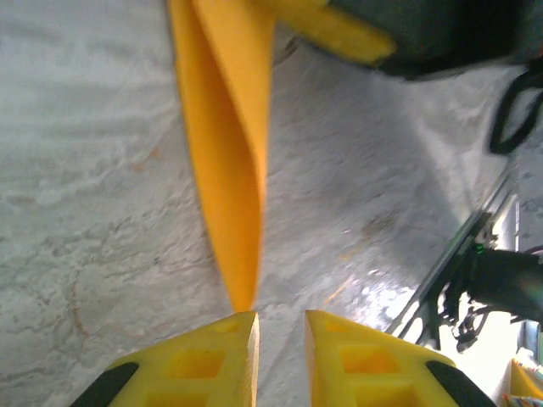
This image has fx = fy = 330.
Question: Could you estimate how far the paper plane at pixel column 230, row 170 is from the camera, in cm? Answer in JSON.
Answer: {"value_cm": 13.0}

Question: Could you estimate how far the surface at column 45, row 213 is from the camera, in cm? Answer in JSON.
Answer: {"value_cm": 8.9}

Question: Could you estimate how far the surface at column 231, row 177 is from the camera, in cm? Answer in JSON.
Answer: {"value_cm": 13.0}

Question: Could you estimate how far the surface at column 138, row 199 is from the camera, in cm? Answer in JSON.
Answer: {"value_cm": 10.7}

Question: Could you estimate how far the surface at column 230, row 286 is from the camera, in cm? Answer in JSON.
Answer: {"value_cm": 13.5}

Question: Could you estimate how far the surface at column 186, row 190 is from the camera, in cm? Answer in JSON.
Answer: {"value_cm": 11.9}

